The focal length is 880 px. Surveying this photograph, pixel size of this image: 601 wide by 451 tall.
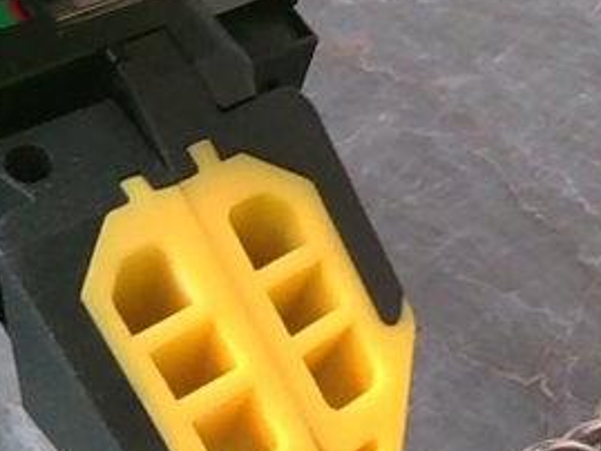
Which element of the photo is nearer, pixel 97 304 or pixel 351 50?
pixel 97 304

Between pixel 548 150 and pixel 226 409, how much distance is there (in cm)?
33.5

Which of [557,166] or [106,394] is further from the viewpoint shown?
[557,166]

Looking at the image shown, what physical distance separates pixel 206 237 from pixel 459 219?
289mm

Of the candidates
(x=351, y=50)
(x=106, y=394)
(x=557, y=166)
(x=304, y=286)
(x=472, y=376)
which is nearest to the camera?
(x=106, y=394)

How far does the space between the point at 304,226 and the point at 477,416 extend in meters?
0.210

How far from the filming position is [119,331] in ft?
0.385

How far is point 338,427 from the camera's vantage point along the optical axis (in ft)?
0.413

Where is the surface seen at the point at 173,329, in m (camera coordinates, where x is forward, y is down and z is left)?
(0.120, 0.014, 0.017)

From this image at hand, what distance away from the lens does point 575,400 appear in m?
0.315

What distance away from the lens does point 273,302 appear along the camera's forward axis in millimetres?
131

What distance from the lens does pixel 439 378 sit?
338mm

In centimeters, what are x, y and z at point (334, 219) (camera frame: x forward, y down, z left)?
(13.6, -0.1, -0.5)

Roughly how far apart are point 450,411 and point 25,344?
0.744 ft

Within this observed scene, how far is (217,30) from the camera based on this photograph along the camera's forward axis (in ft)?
0.454

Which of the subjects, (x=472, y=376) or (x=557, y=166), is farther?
(x=557, y=166)

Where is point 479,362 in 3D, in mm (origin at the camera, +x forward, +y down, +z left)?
(339, 54, -71)

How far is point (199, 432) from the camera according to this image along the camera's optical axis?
0.395 ft

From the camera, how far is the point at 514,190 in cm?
40.9

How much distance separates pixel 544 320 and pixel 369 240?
230 mm

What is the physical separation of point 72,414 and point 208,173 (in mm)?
40

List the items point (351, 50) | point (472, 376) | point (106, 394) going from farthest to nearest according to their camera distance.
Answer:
point (351, 50)
point (472, 376)
point (106, 394)

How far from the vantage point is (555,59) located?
0.478 meters
